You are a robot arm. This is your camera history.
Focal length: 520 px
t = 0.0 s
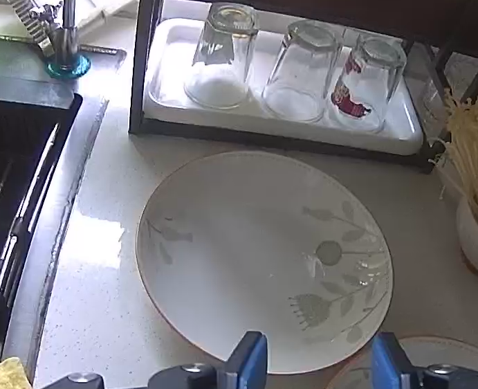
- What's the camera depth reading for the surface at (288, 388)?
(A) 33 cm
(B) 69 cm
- (A) 33 cm
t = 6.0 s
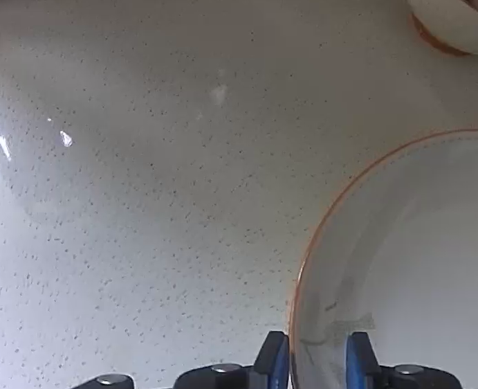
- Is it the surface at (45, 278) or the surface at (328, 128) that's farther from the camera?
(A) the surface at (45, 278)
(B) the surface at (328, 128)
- (B) the surface at (328, 128)
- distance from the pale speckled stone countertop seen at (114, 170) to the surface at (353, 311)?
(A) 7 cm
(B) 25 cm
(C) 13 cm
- (C) 13 cm
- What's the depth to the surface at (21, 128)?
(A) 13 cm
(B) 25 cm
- (B) 25 cm
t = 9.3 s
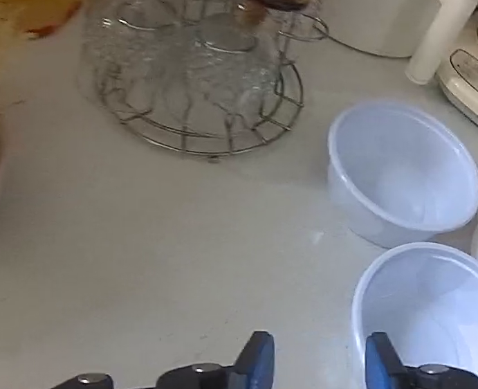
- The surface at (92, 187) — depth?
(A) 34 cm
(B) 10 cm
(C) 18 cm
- (A) 34 cm
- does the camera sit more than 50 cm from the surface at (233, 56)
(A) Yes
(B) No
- (B) No
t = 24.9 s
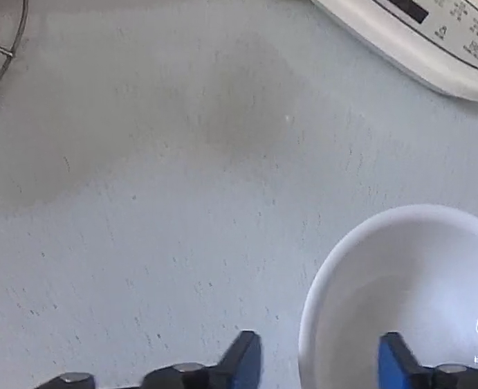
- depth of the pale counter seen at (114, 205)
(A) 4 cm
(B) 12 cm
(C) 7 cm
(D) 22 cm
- (D) 22 cm
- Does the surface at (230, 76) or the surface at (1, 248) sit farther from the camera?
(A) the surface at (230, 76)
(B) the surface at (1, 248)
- (A) the surface at (230, 76)
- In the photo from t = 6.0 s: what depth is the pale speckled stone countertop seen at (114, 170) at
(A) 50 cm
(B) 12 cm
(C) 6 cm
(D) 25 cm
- (D) 25 cm
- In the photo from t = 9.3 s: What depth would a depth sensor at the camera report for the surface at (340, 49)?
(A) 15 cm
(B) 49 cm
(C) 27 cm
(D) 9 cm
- (B) 49 cm
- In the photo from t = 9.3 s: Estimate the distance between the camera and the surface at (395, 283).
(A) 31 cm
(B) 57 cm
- (A) 31 cm
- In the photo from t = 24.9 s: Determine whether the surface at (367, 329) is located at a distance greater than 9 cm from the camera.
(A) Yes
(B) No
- (A) Yes
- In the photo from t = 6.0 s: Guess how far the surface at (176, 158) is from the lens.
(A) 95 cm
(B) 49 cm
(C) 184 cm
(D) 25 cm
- (D) 25 cm
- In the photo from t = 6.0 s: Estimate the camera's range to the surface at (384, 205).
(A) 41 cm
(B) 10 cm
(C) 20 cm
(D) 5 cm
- (C) 20 cm
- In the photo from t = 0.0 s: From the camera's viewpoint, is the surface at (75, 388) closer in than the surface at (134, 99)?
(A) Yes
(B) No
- (A) Yes
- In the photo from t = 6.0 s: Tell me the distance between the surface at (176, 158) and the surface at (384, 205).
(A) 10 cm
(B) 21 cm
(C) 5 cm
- (A) 10 cm
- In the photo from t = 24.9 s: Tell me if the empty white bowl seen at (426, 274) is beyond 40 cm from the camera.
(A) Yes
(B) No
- (B) No
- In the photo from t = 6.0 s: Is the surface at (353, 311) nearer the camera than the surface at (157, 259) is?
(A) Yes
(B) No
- (A) Yes
